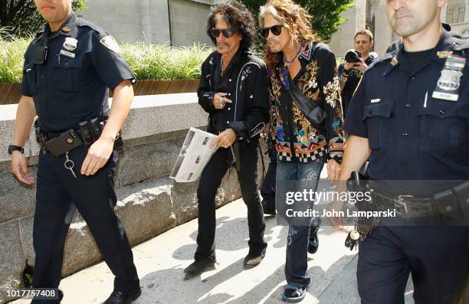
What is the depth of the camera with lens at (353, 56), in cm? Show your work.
Edge pixels: (344, 57), (361, 57)
Actual size ≈ 19.6 cm
Size in the image = 361 − 344 = 17 px
Focal length ≈ 390 px
Depth = focal length × actual size ÷ size in the image = 390 × 19.6 ÷ 17 = 449.6 cm
